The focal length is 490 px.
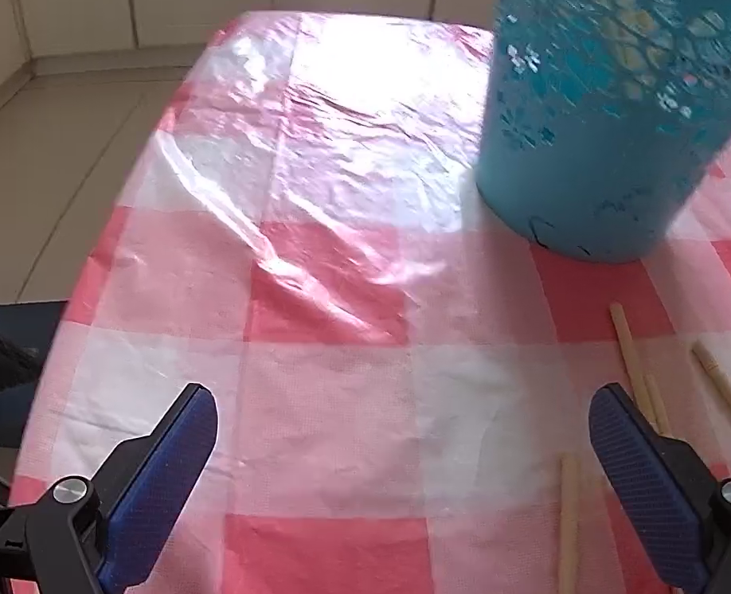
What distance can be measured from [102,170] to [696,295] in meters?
1.00

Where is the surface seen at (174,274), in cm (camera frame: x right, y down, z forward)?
(-7.0, -0.7, 17.1)

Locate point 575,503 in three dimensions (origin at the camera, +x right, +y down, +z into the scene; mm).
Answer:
(61, 64, 129)

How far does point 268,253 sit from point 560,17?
133 mm

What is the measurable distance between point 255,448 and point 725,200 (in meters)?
0.28

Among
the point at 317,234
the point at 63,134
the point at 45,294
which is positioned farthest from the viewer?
the point at 63,134

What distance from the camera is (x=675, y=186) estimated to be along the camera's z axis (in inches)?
6.14

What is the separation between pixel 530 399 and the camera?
15.2 cm

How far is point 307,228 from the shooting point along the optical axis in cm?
19.1

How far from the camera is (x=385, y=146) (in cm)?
23.1

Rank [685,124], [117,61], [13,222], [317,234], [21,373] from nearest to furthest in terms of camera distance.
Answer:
[685,124]
[317,234]
[21,373]
[13,222]
[117,61]

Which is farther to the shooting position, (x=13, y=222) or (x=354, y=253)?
(x=13, y=222)

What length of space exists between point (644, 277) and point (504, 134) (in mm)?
89

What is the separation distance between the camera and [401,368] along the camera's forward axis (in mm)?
157

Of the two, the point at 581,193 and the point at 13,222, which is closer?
the point at 581,193

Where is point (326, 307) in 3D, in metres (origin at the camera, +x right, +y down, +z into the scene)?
(-0.013, 0.004, 0.169)

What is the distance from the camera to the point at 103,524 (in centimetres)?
6.7

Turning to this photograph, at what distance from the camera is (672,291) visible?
186 mm

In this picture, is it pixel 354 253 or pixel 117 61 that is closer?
pixel 354 253

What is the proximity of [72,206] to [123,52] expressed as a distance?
0.55 meters

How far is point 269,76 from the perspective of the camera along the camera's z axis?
0.867ft

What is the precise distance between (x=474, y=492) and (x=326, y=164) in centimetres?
15.4

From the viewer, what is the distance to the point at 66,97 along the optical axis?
40.77 inches
